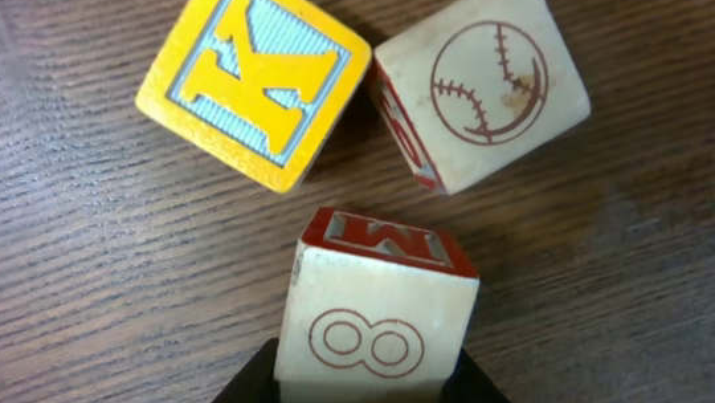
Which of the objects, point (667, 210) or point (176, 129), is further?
point (667, 210)

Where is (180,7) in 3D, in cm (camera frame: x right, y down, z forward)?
(-4.0, -4.3, 9.7)

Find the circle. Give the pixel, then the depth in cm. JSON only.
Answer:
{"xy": [477, 86], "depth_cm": 7.3}

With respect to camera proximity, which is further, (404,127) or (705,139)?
(705,139)

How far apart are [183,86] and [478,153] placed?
0.165 ft

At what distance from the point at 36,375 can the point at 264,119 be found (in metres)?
0.091

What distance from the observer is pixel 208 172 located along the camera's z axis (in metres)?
0.102

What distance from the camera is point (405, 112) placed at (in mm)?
74

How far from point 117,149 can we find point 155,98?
0.038m

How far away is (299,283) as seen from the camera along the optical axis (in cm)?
7.2

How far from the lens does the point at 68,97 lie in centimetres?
9.8

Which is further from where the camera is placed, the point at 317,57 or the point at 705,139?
the point at 705,139

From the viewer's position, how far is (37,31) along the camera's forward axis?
0.096m

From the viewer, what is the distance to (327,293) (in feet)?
0.233

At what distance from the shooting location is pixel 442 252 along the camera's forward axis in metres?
0.081

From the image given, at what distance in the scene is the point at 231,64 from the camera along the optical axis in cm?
7.0

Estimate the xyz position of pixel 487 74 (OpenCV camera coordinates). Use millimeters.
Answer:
(22, -21, 73)
